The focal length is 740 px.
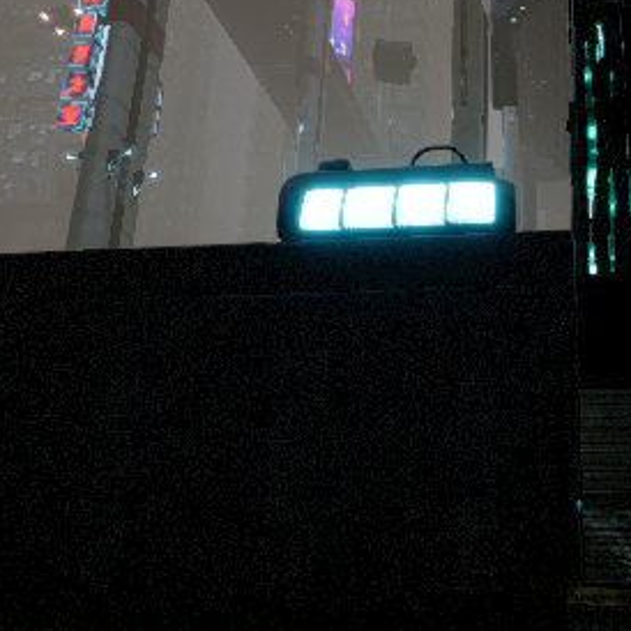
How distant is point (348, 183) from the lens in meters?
4.16

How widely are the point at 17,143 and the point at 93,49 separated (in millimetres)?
57908

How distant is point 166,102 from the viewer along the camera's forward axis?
7963 cm

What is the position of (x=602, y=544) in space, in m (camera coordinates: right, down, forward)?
(0.98, 0.79, 2.38)

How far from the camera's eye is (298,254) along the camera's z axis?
412 centimetres

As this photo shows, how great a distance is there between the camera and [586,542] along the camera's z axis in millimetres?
2401

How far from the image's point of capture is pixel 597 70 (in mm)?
3239

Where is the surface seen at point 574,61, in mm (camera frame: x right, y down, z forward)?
(1139, -1119, 3080)

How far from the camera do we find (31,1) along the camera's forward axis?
87.1m

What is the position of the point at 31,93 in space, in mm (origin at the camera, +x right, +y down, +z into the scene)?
(-26761, -21705, 78867)

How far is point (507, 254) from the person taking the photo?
3.74 m

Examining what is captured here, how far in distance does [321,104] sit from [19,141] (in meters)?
46.7

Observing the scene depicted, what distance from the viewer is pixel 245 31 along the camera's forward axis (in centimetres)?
4517

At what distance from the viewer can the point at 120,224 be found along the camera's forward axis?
22.5m
